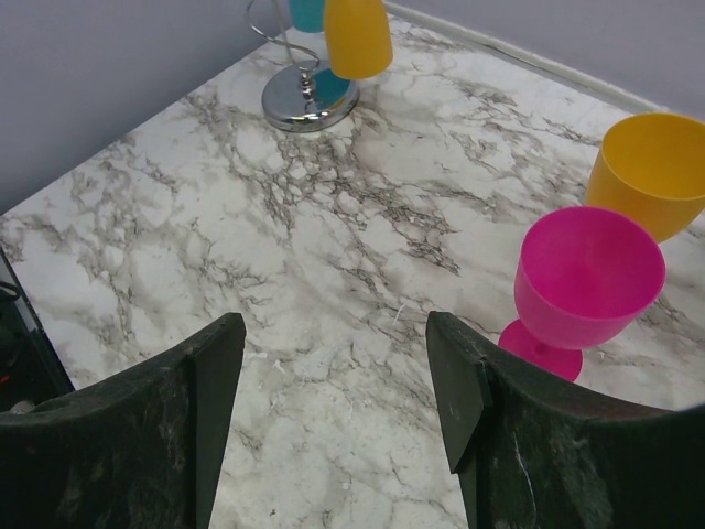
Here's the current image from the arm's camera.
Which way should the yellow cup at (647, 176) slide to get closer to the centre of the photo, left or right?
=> left
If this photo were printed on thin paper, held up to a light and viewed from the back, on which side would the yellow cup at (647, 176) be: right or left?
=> left
